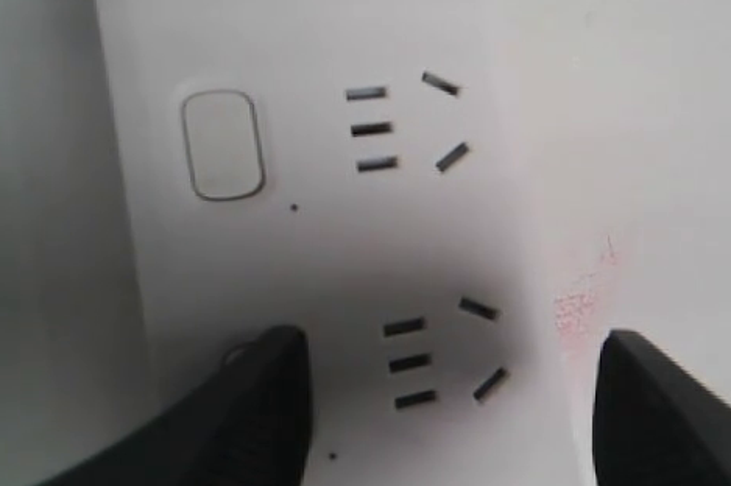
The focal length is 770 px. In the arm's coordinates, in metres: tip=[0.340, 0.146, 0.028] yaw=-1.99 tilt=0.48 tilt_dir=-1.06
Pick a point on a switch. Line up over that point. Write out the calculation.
Switch: at (223, 144)
Spot straight below the gripper: (426, 405)
Offset right in the image ≈ -0.036 m
Offset up in the image ≈ 0.043 m
Image right, in the arm's axes = (cos(yaw), sin(yaw)) = (cos(-1.99), sin(-1.99)) = (-0.407, -0.913)
Image up, in the arm's axes = (-sin(yaw), cos(yaw)) = (0.913, -0.407)
Move = offset right × image right + offset up × image up = -0.036 × (-0.407, -0.913) + 0.043 × (0.913, -0.407) = (0.054, 0.015) m
New position = tip + move = (0.340, 0.146) + (0.054, 0.015) = (0.394, 0.161) m
Distance to move = √(0.054² + 0.015²) = 0.056 m
Lined up before the move (within 0.02 m)? 0.056 ≥ 0.02, so no
